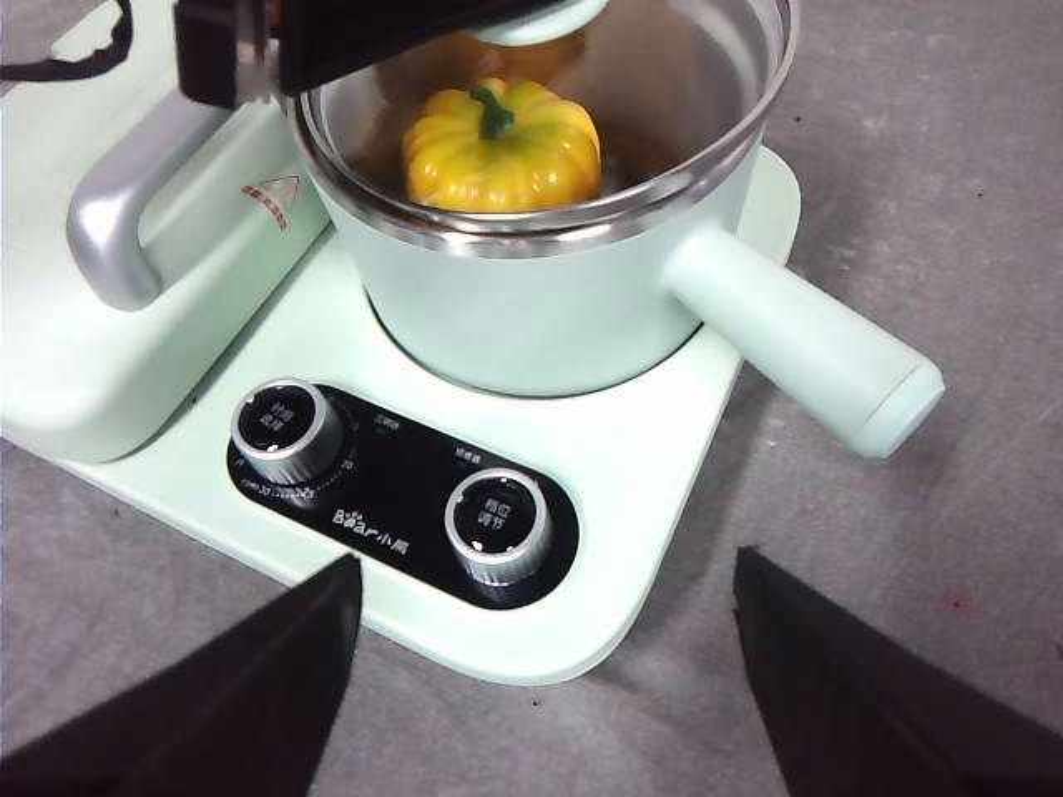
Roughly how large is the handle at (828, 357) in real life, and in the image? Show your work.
True size ≈ 8.3 cm
Edges: (681, 247), (918, 425)
Apparent size = √((918 − 681)² + (425 − 247)²) = 296 px
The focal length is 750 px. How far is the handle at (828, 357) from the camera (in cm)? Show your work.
Depth = focal length × true size / apparent size = 750 × 8.3 / 296 = 21.0 cm
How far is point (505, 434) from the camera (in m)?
0.274
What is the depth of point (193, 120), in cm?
26.8
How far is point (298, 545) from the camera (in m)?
0.257
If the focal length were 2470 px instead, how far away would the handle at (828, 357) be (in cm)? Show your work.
Depth = focal length × true size / apparent size = 2470 × 8.3 / 296 = 69.3 cm
